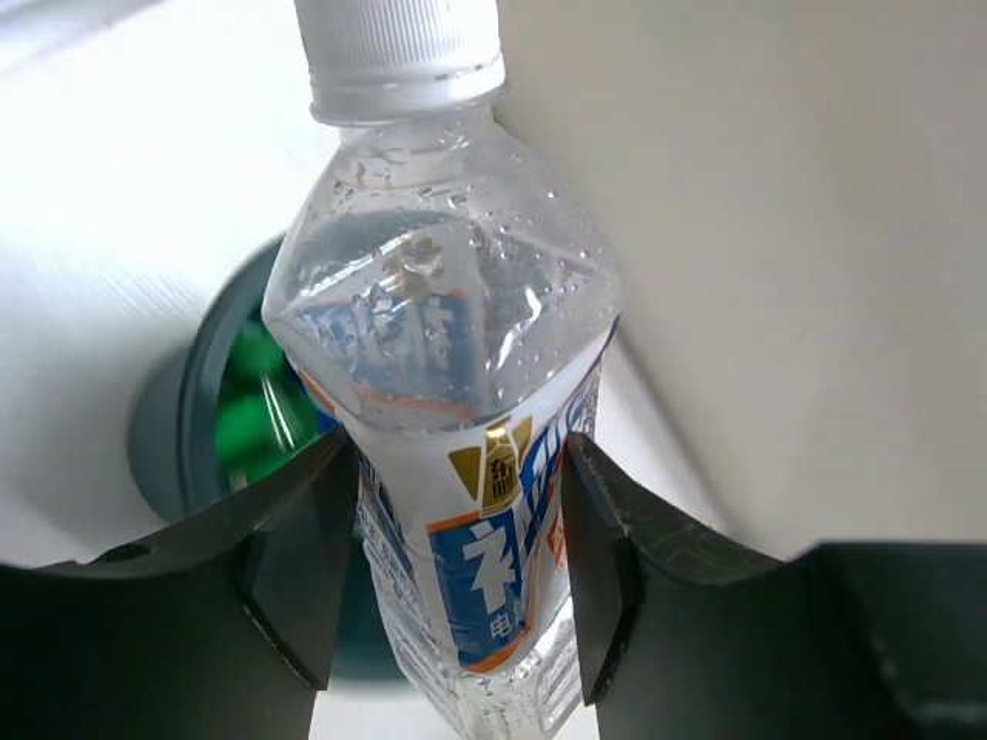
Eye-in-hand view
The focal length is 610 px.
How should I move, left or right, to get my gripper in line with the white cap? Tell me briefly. left
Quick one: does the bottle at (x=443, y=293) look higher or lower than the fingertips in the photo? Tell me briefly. The bottle at (x=443, y=293) is higher in the photo.
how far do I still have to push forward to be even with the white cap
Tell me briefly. 3.1 centimeters ahead.
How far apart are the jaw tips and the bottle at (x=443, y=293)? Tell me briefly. Something like 4.9 centimeters.
